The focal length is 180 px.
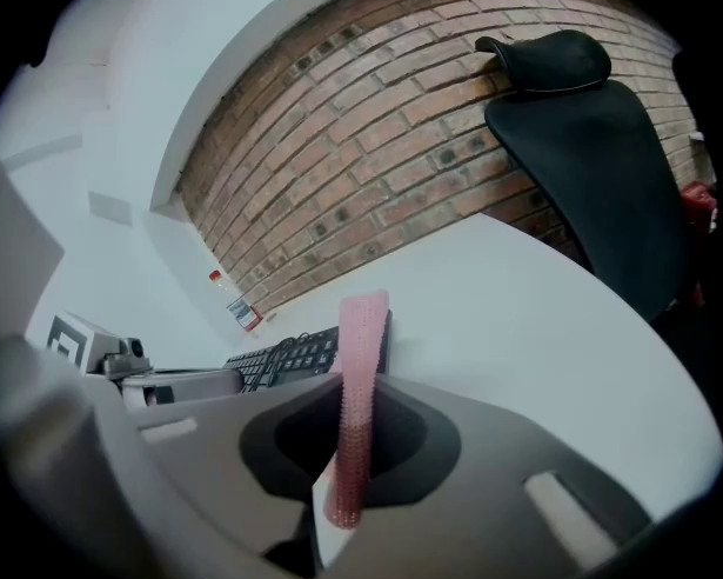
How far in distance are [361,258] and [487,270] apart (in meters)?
0.348

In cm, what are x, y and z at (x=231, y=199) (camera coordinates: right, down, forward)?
(-44.5, -30.8, 48.7)

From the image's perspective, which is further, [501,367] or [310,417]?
[501,367]

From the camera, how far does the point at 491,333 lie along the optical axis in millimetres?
125

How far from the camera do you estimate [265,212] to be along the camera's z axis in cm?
48.8

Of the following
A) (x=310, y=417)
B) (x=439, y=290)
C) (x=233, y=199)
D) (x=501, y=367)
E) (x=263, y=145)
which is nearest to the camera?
(x=310, y=417)

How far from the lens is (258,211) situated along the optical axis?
491mm

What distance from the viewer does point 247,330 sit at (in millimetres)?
447

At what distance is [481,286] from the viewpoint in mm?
176

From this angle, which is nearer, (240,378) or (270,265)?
(240,378)

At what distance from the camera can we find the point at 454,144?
0.993 ft

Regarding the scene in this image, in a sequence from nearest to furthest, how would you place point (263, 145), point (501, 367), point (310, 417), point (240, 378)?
point (310, 417), point (501, 367), point (240, 378), point (263, 145)

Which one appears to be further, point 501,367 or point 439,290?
point 439,290

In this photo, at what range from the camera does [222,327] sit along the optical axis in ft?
1.990

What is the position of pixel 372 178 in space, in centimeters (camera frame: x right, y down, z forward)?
(2.6, -26.6, 38.5)

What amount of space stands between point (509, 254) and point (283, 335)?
17.42 inches

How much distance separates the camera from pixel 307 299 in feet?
1.736

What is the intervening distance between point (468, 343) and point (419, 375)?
50 millimetres

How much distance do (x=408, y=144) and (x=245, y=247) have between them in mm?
613

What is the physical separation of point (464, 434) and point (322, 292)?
1.597ft

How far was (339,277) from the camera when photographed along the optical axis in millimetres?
546

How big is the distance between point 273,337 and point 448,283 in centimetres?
41.1

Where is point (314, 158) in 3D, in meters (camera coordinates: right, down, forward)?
(-0.119, -0.334, 0.384)
